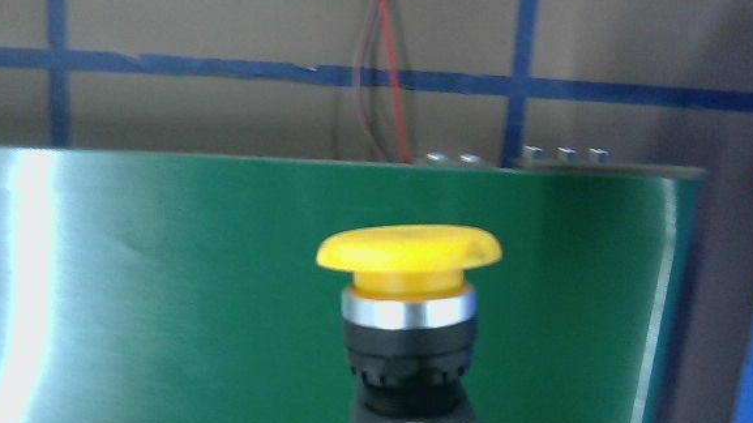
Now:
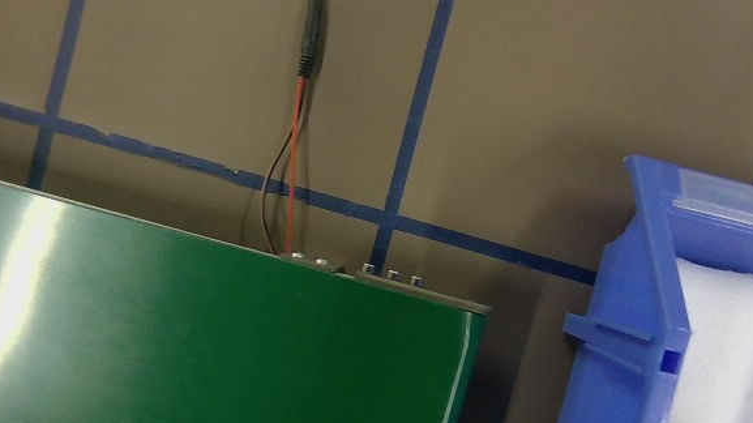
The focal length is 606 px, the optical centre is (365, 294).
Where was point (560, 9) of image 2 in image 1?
out of view
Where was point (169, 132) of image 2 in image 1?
[213, 33]
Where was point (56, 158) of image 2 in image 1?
[79, 103]
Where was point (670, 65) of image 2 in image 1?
out of view
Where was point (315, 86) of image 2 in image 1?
out of view
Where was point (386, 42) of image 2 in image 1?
out of view
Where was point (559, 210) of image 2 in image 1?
[734, 27]
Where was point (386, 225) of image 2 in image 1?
[518, 94]
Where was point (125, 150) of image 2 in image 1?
[164, 70]
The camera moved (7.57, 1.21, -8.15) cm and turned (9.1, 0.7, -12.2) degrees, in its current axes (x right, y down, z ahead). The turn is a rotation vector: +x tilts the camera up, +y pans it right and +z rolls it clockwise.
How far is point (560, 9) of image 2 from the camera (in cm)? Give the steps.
In image 1: out of view, so can't triangulate
Depth by eye ≈ 39.6 cm
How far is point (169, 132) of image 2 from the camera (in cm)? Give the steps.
In image 1: (213, 33)
Lens distortion: small
Without the rotation = (213, 33) rotated by (-9.1, -0.7, 12.2) degrees = (260, 115)
Parallax in x = 260 - 169 = 91 px
Pixels from centre = 260 - 365 = -105 px
Depth = (focal length · move right - pixels from centre · move ahead) / parallax = (606 · 7.57 - (-105) · (-8.15)) / 91 = (4587.42 - 855.75) / 91 = 3731.67 / 91 = 41.0 cm
